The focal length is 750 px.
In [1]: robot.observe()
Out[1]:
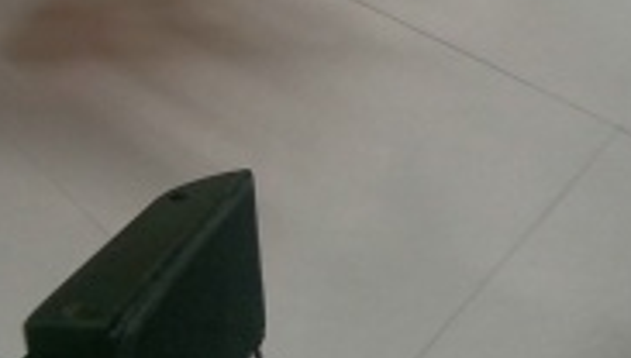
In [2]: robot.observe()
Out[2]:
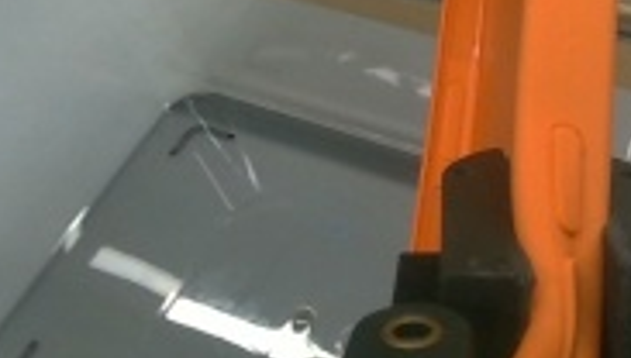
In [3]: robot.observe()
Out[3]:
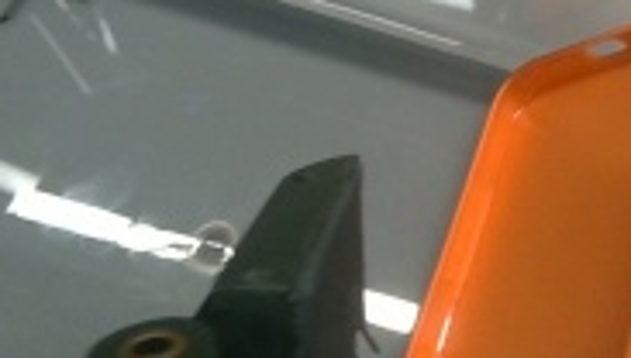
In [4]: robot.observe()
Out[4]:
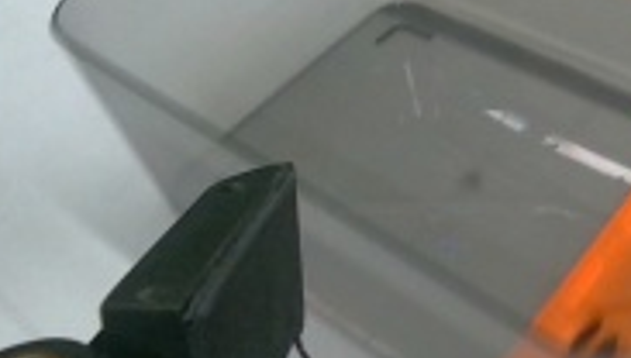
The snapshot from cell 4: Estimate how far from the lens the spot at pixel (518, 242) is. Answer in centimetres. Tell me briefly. 28.5 cm or so.
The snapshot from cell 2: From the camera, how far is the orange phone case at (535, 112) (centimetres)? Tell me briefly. Estimated at 8.2 cm.
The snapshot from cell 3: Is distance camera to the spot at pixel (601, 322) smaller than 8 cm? no
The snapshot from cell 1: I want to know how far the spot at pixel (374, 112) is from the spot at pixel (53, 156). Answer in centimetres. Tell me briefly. Estimated: 9.2 cm.
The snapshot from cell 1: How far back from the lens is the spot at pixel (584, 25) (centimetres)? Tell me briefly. The depth is 18.3 cm.
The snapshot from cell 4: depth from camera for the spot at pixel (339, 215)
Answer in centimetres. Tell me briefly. Approximately 19.2 cm.
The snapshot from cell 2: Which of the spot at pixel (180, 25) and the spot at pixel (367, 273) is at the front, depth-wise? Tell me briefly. That would be the spot at pixel (367, 273).
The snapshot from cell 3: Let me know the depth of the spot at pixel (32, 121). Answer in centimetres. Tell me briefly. 24.5 cm from the camera.
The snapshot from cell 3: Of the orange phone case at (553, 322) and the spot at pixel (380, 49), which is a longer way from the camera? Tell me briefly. My answer is the spot at pixel (380, 49).
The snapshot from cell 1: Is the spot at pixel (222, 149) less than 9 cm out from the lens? no
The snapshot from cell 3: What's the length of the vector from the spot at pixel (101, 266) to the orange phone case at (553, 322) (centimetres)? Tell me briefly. They're about 12.6 cm apart.
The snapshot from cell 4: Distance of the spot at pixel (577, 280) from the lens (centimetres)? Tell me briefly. It's roughly 26.0 cm from the lens.
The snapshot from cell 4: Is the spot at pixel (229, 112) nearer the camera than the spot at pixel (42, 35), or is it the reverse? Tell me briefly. The nearer one is the spot at pixel (229, 112).
